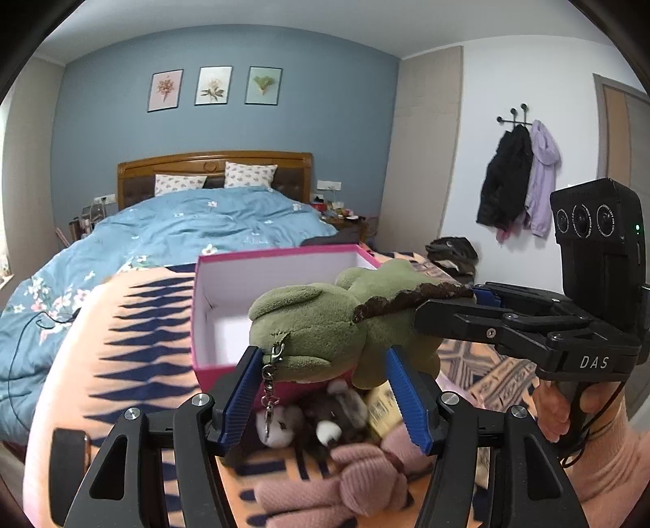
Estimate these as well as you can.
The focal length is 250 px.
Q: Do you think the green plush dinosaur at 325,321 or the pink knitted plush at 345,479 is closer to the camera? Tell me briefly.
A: the green plush dinosaur
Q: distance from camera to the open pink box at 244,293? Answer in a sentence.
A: I'd estimate 415 millimetres.
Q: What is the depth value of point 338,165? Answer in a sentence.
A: It's about 2216 millimetres away.
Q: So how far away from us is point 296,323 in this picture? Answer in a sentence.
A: I'd say 117 millimetres.
